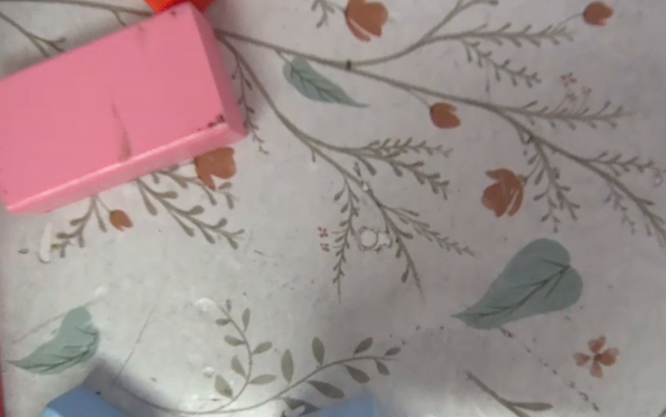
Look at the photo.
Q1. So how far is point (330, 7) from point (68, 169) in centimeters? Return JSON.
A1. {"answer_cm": 7.6}

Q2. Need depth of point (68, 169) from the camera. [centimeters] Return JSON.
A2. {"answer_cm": 11.9}

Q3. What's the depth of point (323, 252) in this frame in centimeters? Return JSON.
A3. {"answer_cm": 12.8}

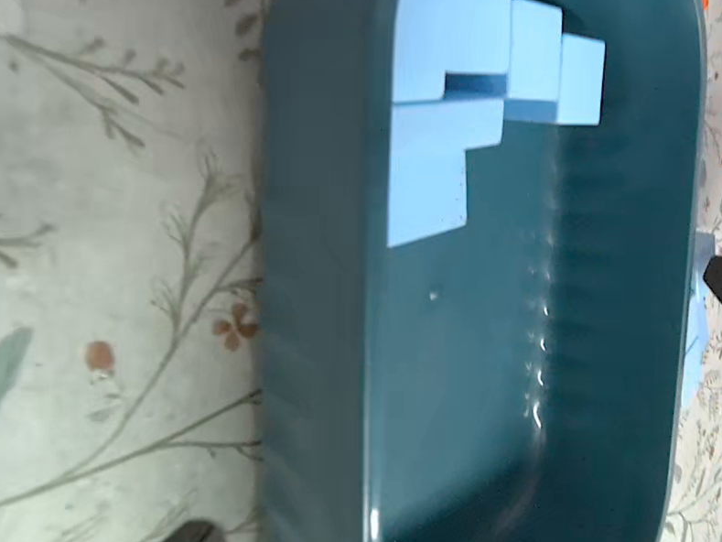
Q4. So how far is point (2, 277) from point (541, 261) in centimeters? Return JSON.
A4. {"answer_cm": 17.1}

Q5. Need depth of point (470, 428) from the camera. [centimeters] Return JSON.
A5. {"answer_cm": 23.7}

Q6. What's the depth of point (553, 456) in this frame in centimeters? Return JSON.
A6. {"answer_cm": 25.8}

